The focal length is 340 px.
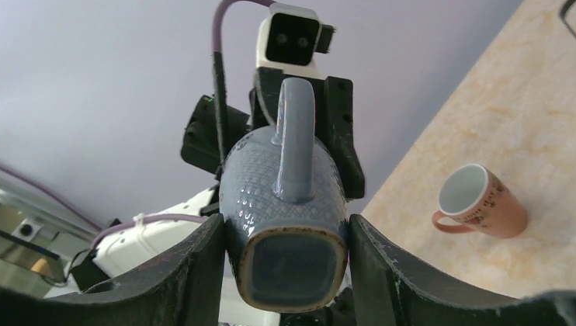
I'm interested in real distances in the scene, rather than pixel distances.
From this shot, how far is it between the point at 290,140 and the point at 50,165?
0.770m

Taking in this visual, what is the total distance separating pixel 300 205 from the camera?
0.434 ft

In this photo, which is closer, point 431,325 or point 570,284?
point 431,325

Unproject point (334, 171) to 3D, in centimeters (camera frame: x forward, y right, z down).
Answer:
(16.4, 2.3, 0.4)

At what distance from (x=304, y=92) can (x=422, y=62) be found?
25.70 inches

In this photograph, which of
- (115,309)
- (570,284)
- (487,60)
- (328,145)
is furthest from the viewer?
(487,60)

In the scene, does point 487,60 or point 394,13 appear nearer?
point 487,60

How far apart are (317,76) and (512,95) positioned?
401 millimetres

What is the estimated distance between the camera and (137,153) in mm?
724

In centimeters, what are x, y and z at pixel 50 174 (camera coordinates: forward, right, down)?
(72.6, -50.6, 2.5)

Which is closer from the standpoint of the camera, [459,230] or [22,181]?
[459,230]

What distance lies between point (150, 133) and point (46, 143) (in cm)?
21.5

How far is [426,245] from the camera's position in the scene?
0.506 m

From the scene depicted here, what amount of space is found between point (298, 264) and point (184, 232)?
0.300 m

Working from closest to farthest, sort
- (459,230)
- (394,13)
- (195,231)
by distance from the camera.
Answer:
(195,231) → (459,230) → (394,13)

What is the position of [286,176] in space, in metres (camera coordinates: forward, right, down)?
(0.134, -0.001, 0.006)

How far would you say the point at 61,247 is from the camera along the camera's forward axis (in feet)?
2.468

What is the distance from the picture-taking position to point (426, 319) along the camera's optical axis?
60mm

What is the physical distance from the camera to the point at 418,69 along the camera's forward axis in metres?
0.709

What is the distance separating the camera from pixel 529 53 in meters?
0.529

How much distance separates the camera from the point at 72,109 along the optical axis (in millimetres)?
688

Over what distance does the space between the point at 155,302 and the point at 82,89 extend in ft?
2.429

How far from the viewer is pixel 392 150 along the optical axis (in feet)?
2.497
